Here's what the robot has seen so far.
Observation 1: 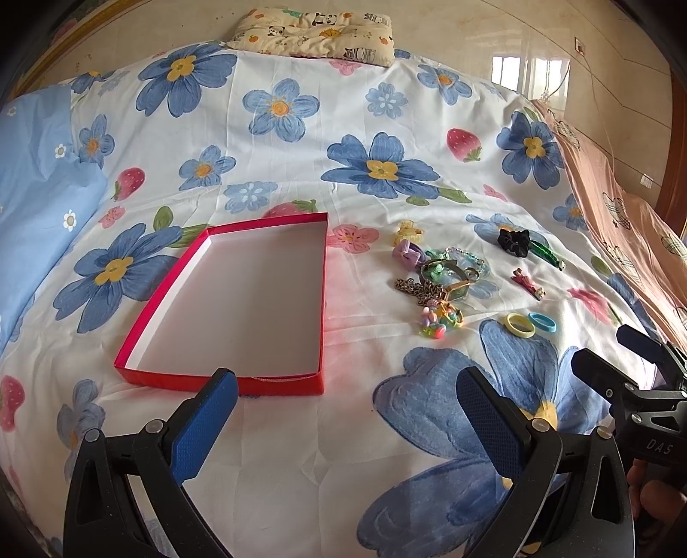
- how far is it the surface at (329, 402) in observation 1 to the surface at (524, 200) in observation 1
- 774 mm
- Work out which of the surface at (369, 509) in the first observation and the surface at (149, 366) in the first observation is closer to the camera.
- The surface at (369, 509) in the first observation
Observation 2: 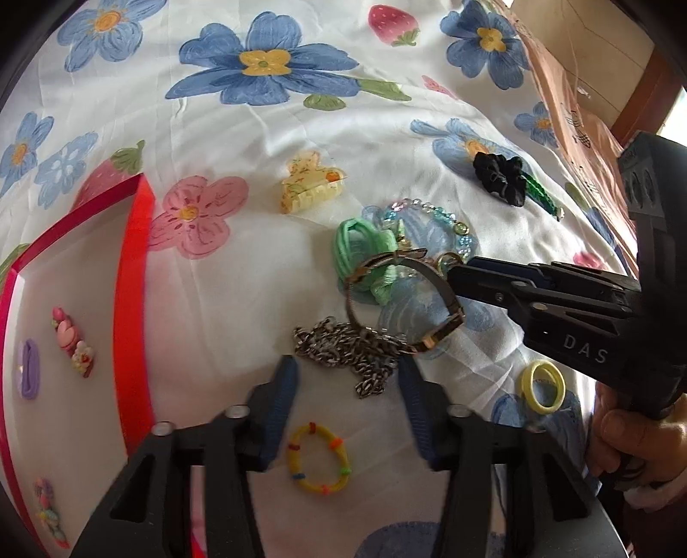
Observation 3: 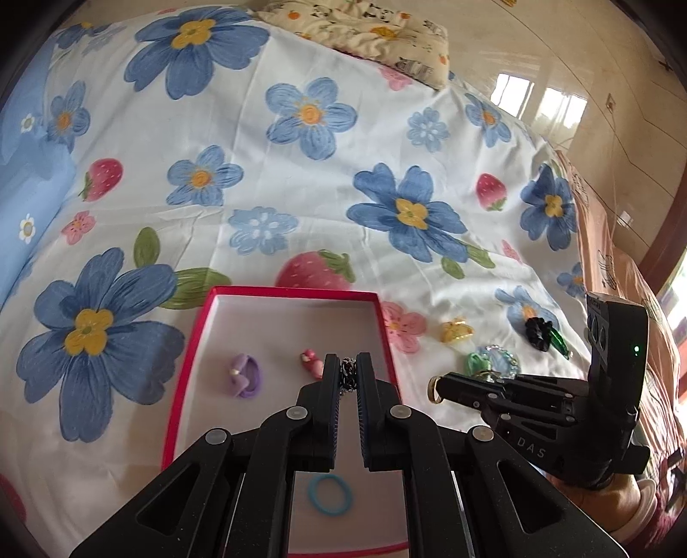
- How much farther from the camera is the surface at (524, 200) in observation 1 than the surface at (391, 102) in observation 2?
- 340 mm
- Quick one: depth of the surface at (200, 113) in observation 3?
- 332 mm
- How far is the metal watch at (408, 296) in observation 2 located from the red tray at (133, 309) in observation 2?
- 154 mm
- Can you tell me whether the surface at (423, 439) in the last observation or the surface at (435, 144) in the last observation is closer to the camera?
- The surface at (423, 439) in the last observation
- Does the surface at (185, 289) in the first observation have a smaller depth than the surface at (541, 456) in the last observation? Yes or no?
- No
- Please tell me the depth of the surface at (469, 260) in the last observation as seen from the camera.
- 508 mm
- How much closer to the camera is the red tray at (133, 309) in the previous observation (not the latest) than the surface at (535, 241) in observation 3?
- 543 mm
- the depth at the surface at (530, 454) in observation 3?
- 100 mm
